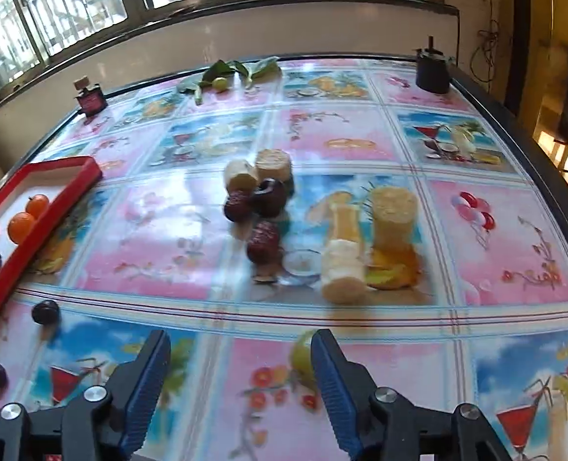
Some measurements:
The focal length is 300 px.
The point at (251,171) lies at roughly 22.8 cm from the camera.
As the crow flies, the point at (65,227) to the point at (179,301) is 17.4 cm.
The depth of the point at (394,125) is 30.6 cm.
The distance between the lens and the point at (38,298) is 18.7 cm.
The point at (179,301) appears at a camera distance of 17.8 cm.
